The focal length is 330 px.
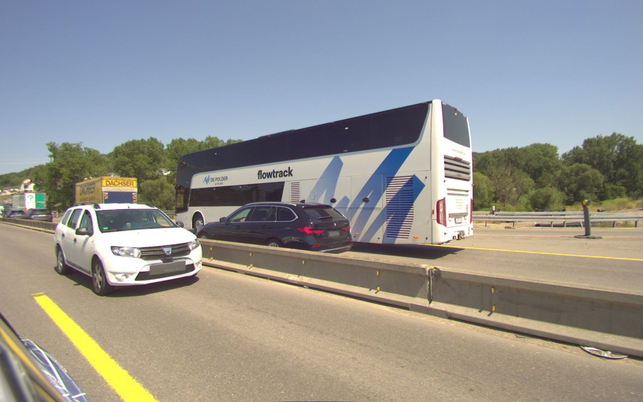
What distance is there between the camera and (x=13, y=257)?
33.3 feet

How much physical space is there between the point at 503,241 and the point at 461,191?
5017 mm

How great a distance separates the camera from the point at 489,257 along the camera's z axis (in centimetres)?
852

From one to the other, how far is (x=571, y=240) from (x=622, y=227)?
9805 mm

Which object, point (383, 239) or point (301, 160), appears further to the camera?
point (301, 160)

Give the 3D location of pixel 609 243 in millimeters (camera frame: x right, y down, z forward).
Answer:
(9494, 1386, 10832)

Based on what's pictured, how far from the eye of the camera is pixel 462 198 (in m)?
8.45

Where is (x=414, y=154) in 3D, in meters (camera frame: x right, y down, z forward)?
(2.49, -1.13, 8.52)

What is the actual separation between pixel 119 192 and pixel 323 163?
2225cm

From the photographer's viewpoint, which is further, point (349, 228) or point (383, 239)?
point (383, 239)

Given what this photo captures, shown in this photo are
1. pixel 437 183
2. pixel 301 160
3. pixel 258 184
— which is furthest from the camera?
pixel 258 184

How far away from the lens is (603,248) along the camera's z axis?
31.9ft

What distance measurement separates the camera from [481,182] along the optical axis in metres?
9.61

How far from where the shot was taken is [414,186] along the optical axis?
855 cm

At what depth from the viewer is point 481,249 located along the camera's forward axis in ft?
32.5

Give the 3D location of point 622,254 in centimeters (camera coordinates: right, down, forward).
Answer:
(778, 136, 850)

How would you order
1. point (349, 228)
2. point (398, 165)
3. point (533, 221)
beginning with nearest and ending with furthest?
1. point (349, 228)
2. point (398, 165)
3. point (533, 221)

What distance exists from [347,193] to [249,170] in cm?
474

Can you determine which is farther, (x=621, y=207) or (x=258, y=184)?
(x=621, y=207)

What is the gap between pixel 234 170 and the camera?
13.7 metres

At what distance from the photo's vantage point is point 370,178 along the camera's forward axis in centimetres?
935

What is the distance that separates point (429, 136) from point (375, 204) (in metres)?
2.26

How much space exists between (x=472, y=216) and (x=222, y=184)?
9.73 meters
